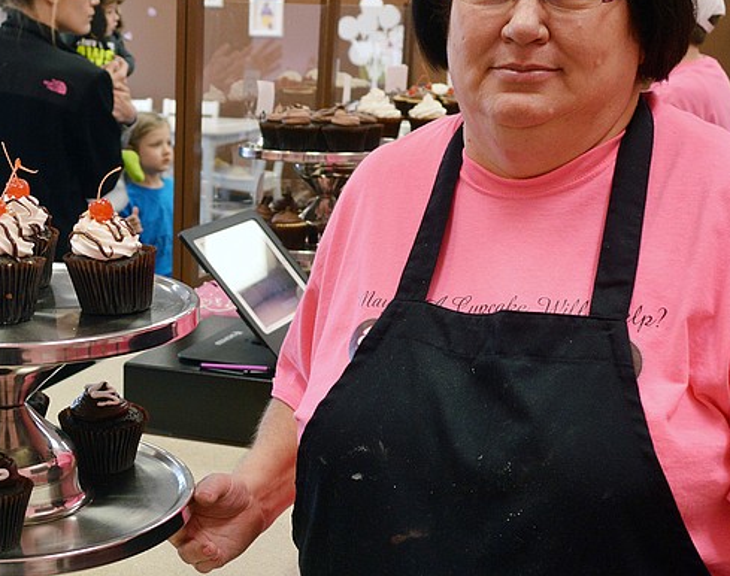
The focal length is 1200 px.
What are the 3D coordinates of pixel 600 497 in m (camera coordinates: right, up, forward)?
(0.23, -0.20, 1.16)

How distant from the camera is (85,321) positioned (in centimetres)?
129

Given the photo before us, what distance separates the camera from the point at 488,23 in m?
1.34

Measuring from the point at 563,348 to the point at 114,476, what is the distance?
21.8 inches

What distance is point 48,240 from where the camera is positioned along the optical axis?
54.9 inches

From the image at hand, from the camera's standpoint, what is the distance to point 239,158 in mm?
4921

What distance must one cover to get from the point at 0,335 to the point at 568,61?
668 millimetres

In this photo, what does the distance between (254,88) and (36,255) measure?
3.09m

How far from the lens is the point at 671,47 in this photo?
55.3 inches

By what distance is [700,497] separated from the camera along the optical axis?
1.17 metres

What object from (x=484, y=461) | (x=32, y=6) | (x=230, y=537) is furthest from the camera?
(x=32, y=6)

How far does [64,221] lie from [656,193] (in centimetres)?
267

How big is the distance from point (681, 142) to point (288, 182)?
285cm

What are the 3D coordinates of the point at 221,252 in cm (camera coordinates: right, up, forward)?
(-25, 6, 212)

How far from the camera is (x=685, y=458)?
1.17 m

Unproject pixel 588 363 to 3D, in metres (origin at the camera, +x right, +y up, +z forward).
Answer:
(0.22, -0.08, 1.20)

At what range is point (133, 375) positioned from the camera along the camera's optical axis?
82.4 inches

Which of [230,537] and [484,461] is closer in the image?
[484,461]

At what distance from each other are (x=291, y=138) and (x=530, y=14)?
2043mm

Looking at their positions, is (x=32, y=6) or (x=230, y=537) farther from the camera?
(x=32, y=6)

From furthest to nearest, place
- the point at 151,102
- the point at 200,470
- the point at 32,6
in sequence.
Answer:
1. the point at 151,102
2. the point at 32,6
3. the point at 200,470

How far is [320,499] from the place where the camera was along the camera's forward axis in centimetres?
131
